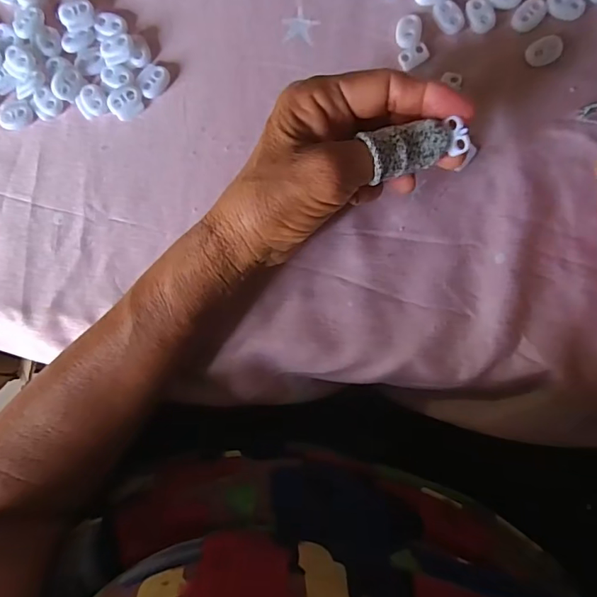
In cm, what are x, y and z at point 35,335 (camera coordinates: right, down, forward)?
(-17.1, 2.4, 31.2)

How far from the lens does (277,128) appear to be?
0.233m

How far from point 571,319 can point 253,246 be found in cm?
18.9

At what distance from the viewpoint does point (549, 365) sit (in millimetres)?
283

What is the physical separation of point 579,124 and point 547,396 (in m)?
0.162

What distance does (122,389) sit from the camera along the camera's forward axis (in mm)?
254

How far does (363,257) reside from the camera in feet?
0.969

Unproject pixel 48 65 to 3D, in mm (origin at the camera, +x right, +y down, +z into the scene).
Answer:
(-164, -153, 310)

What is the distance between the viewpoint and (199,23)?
1.029ft

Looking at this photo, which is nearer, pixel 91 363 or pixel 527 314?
pixel 91 363

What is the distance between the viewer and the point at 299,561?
0.666ft

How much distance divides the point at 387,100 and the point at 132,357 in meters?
0.183

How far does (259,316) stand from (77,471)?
13.4cm

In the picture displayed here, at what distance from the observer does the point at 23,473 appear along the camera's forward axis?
25.1 centimetres

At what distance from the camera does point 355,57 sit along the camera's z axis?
0.308 metres

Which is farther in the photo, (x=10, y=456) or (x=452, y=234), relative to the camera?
(x=452, y=234)

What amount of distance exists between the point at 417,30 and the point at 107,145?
208mm

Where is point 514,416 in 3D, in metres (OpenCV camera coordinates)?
(0.129, 0.070, 0.300)

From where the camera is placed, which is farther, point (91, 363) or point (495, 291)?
point (495, 291)

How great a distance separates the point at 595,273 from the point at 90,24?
1.147 ft

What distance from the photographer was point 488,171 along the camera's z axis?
11.66 inches
